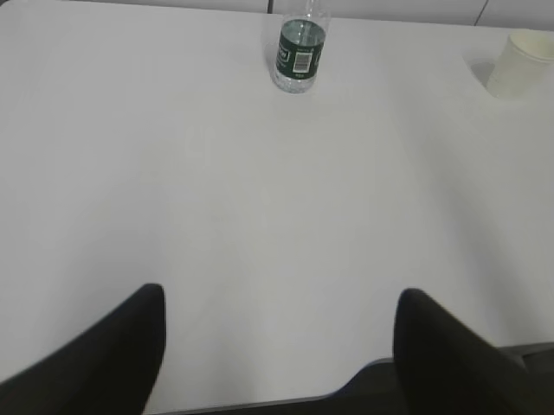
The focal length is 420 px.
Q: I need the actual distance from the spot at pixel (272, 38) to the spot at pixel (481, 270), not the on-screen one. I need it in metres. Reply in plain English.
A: The straight-line distance between the spot at pixel (272, 38) and the spot at pixel (481, 270) is 0.451 metres.
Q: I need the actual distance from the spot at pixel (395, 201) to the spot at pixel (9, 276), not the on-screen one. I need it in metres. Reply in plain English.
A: The straight-line distance between the spot at pixel (395, 201) and the spot at pixel (9, 276) is 0.391 metres.
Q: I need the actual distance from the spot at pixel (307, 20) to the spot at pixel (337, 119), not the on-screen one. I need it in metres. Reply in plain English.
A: The straight-line distance between the spot at pixel (307, 20) and the spot at pixel (337, 119) is 0.130 metres.
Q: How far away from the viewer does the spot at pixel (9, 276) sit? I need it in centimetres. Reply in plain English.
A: The distance between the lens and the spot at pixel (9, 276) is 37.8 centimetres.
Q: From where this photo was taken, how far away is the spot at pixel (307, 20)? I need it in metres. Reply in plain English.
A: The depth of the spot at pixel (307, 20) is 0.515 metres.
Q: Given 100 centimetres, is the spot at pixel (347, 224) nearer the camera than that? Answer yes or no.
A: yes
